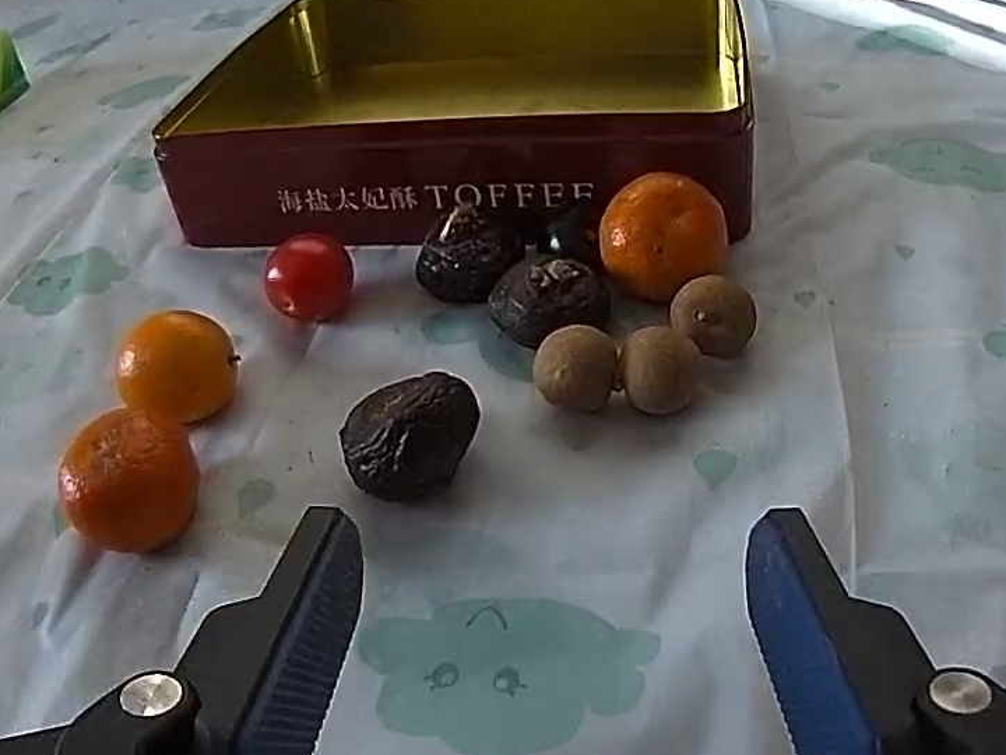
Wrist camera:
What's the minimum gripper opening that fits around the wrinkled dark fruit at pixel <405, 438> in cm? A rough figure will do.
about 4 centimeters
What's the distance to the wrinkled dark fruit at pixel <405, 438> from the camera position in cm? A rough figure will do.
about 21 centimeters
